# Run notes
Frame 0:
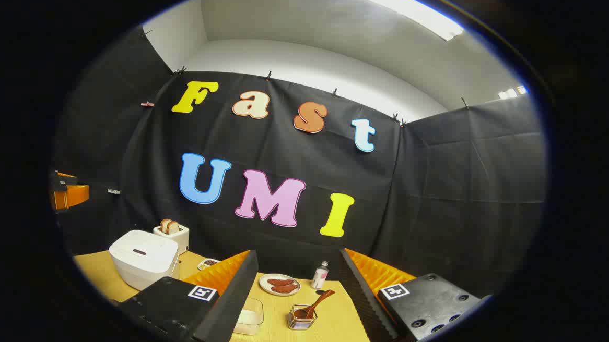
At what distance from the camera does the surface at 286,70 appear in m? The distance between the lens and the surface at 286,70 is 1.331 meters.
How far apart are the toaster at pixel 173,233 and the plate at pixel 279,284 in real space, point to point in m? The 3D distance between the toaster at pixel 173,233 and the plate at pixel 279,284 comes to 0.590 meters.
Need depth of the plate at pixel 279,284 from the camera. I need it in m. The estimated depth of the plate at pixel 279,284 from the camera is 0.616 meters.
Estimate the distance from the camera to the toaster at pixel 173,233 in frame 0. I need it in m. The camera is separated from the toaster at pixel 173,233 in frame 0 by 0.583 meters.
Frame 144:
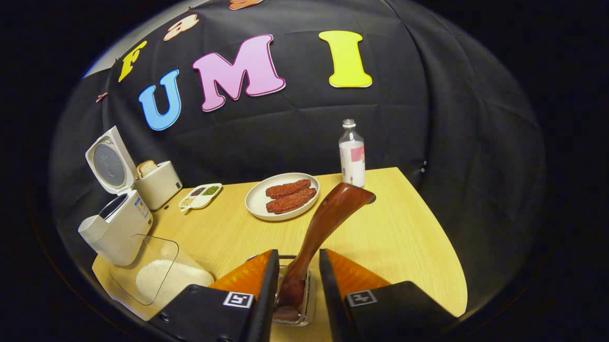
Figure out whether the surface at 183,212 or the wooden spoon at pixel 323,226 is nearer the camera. In this photo, of the wooden spoon at pixel 323,226 and the surface at 183,212, the one closer to the camera is the wooden spoon at pixel 323,226.
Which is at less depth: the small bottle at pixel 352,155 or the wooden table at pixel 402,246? From the camera's viewpoint, the closer of the small bottle at pixel 352,155 and the wooden table at pixel 402,246 is the wooden table.
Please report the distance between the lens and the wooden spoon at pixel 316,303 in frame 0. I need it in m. The depth at the wooden spoon at pixel 316,303 in frame 0 is 0.392 meters.
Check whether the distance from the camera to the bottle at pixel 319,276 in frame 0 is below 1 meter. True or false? True.
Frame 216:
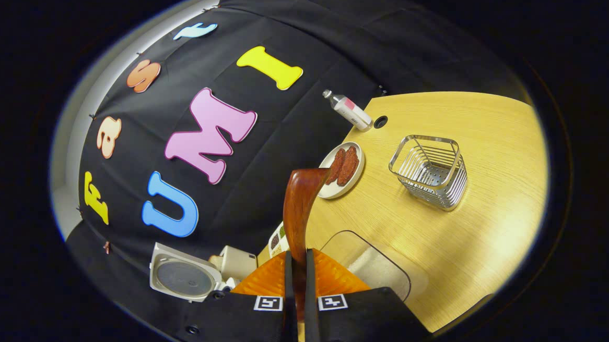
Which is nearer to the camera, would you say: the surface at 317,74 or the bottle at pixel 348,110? The surface at 317,74 and the bottle at pixel 348,110 differ in depth, and the closer of them is the bottle at pixel 348,110.
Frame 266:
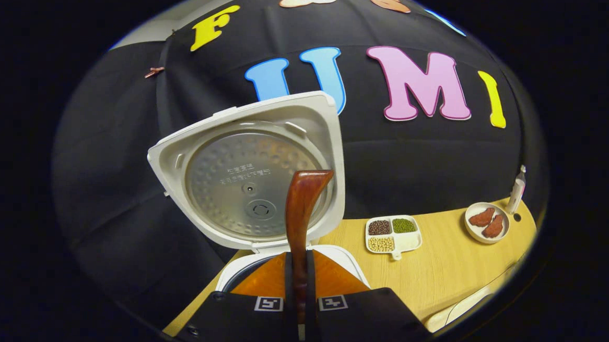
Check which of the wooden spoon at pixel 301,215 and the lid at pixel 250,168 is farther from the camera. Checking the wooden spoon at pixel 301,215 against the lid at pixel 250,168, the farther from the camera turns out to be the lid.
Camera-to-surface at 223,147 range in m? The surface at 223,147 sits 0.160 meters from the camera.
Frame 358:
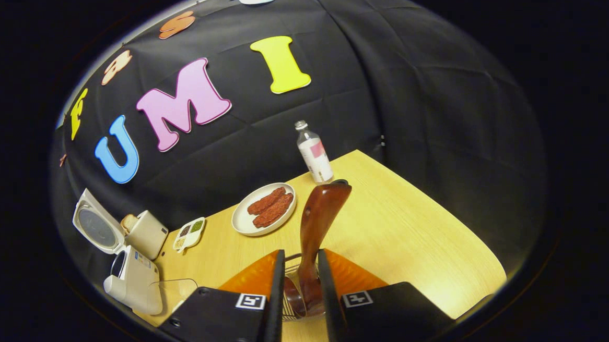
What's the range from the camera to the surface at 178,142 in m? The photo places the surface at 178,142 at a depth of 0.496 meters.
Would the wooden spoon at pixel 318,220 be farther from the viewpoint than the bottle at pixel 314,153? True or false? False.
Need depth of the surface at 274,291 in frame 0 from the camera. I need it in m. The photo places the surface at 274,291 in frame 0 at a depth of 0.552 meters.
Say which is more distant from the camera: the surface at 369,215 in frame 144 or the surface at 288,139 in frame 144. When the surface at 369,215 in frame 144 and the surface at 288,139 in frame 144 are compared by camera distance, the farther is the surface at 288,139 in frame 144.
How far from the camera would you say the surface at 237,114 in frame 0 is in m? The surface at 237,114 in frame 0 sits 0.955 meters from the camera.
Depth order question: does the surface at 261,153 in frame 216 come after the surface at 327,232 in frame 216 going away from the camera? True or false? True.
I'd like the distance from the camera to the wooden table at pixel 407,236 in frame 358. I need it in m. The camera's distance to the wooden table at pixel 407,236 in frame 358 comes out to 0.209 meters.
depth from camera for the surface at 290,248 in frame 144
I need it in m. From the lens, the surface at 290,248 in frame 144 is about 0.270 meters away.
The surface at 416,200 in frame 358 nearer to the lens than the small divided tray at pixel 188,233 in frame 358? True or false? True.
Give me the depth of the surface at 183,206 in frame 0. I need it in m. The surface at 183,206 in frame 0 appears at a camera distance of 0.792 meters.
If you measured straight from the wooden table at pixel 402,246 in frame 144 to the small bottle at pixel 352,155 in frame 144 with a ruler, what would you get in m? Measured in 3D, the distance from the wooden table at pixel 402,246 in frame 144 to the small bottle at pixel 352,155 in frame 144 is 0.232 meters.
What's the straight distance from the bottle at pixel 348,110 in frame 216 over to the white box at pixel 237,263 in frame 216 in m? The straight-line distance between the bottle at pixel 348,110 in frame 216 and the white box at pixel 237,263 in frame 216 is 0.727 meters.
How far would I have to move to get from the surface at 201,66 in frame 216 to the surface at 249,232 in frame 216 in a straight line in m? The distance separating the surface at 201,66 in frame 216 and the surface at 249,232 in frame 216 is roughly 0.907 meters.
